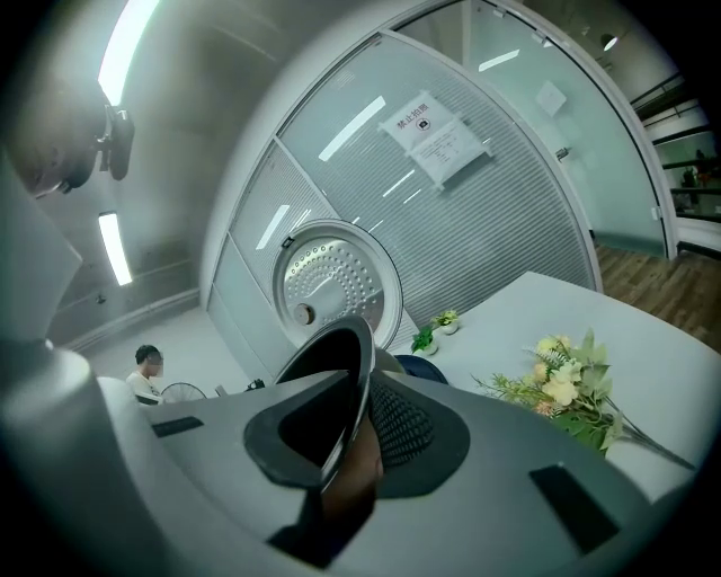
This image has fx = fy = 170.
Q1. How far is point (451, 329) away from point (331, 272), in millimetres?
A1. About 483 mm

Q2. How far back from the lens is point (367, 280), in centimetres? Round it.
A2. About 27 cm

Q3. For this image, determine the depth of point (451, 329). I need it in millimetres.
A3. About 546 mm

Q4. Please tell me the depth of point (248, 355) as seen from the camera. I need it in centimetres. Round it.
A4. About 229 cm

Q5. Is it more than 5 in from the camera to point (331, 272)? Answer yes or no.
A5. Yes

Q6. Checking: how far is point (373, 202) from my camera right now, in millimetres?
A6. About 881 mm

